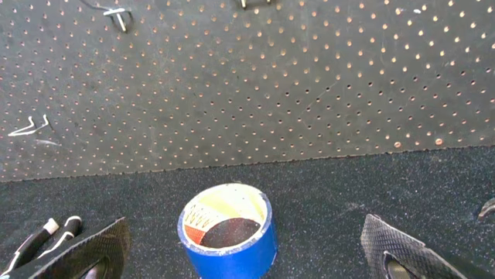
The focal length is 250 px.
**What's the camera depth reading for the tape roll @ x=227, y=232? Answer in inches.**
~11.4 inches

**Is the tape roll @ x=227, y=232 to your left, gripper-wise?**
yes

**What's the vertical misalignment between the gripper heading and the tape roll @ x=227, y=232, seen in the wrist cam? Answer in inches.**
6.0 inches down

